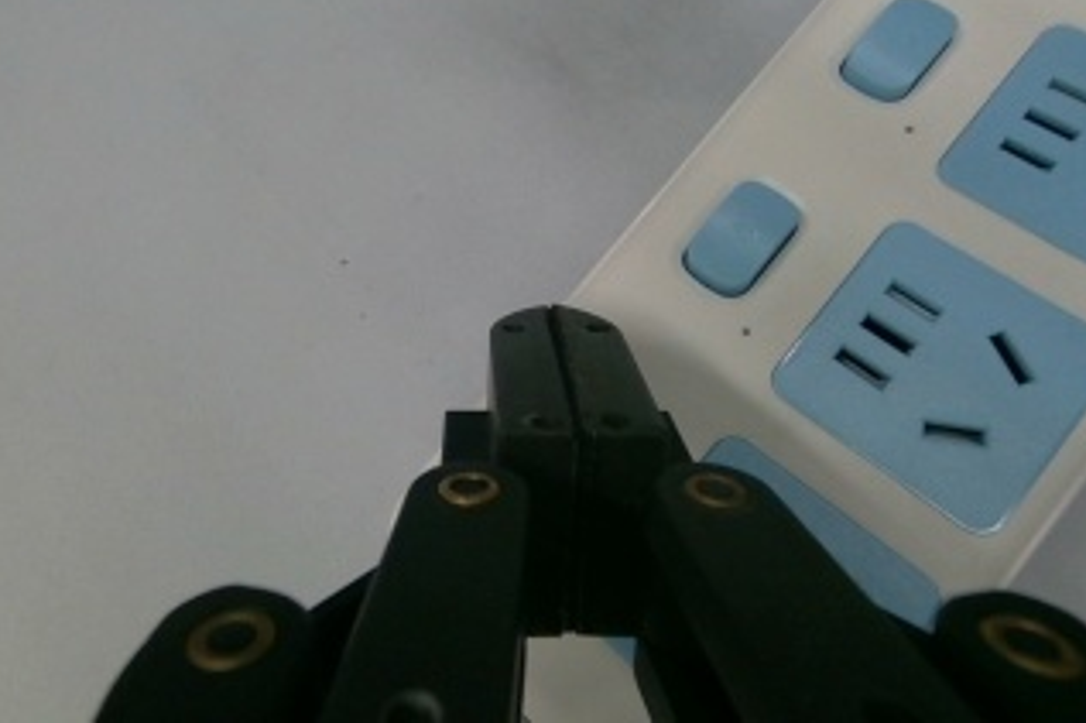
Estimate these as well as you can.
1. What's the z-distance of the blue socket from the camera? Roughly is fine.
10 centimetres.
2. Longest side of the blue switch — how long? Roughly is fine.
2 centimetres.
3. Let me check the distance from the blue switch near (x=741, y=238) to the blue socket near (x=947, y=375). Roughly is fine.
3 centimetres.
